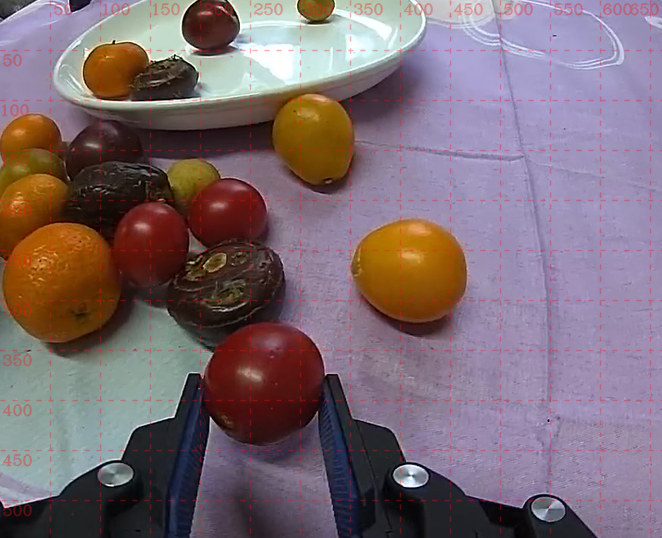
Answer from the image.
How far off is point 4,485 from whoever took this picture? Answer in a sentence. I'd say 11.7 cm.
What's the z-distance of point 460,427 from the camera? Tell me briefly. Estimated at 13.6 cm.
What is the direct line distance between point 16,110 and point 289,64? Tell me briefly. Around 21.8 cm, point to point.
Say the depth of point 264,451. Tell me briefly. Roughly 13.3 cm.
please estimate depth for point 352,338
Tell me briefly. Around 15.9 cm.
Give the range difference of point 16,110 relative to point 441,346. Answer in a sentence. It's 13.1 cm deeper.
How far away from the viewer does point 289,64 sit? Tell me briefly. 28.4 cm or so.
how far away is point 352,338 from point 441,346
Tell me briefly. ~3.1 cm
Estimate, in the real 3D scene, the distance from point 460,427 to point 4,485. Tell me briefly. Straight line: 15.4 cm.
